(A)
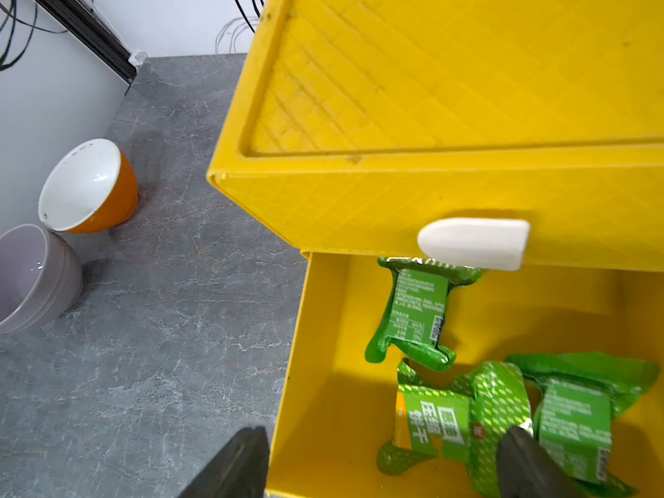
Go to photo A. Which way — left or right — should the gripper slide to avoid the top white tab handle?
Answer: Left
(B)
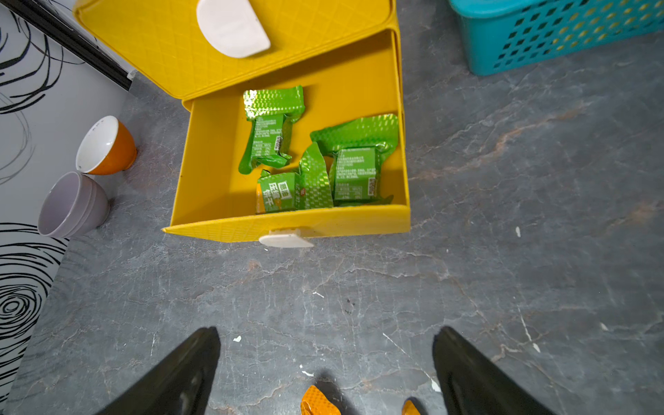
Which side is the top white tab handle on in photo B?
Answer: Left
